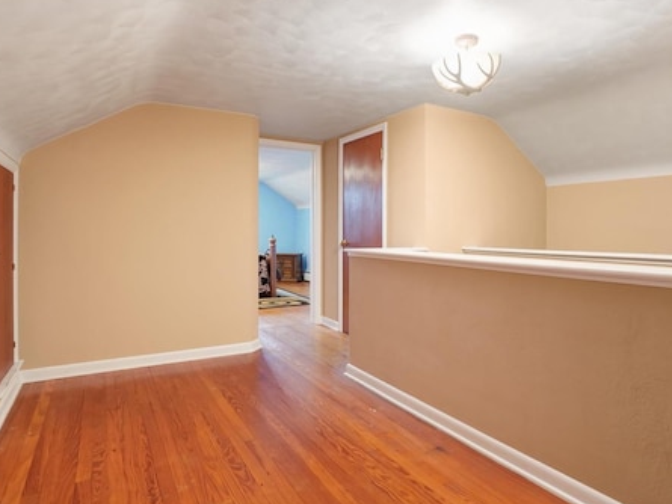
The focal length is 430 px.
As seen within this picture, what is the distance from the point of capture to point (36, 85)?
2258 mm

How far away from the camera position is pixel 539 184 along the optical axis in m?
4.34

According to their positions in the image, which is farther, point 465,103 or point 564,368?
point 465,103

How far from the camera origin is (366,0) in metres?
1.96

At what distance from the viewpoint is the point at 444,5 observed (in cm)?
197

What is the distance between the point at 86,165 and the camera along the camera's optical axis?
3.55 meters

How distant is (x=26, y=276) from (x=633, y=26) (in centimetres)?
424

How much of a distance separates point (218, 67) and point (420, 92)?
1493mm

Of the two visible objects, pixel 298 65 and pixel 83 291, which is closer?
pixel 298 65

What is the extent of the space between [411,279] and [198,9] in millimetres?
1832

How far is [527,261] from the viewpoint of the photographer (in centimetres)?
187

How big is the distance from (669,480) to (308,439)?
163 centimetres

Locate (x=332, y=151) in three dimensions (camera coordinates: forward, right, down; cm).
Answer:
(489, -1, -115)

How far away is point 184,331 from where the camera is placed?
3905mm

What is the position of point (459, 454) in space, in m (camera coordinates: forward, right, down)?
(2.13, 0.62, 1.00)

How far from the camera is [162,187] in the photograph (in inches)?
149

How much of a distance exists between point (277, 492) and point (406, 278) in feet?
4.42

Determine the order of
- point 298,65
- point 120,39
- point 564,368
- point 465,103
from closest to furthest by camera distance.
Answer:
point 564,368 → point 120,39 → point 298,65 → point 465,103

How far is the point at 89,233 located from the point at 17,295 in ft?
2.00

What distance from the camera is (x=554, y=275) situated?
1.74 m

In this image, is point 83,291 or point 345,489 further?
point 83,291

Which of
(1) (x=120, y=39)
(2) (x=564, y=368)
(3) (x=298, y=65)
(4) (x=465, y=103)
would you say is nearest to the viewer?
(2) (x=564, y=368)

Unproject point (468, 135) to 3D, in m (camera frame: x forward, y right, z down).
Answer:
(3.80, 1.24, -1.08)
